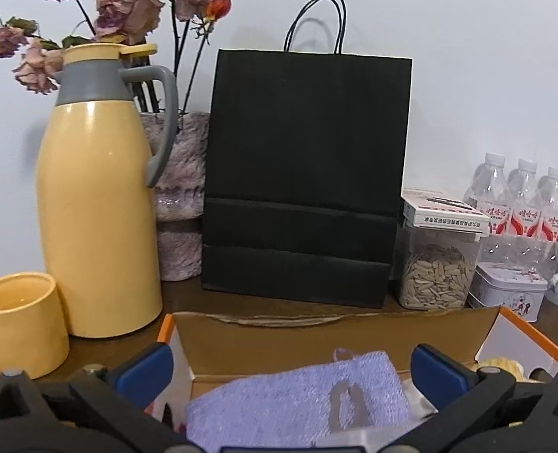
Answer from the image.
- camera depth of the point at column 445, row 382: 10.4 centimeters
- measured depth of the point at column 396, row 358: 32.4 centimeters
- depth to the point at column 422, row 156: 53.5 centimeters
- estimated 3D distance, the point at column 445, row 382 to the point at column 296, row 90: 40.3 centimeters
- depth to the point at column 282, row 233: 47.6 centimeters
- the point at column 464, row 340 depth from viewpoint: 33.0 centimeters
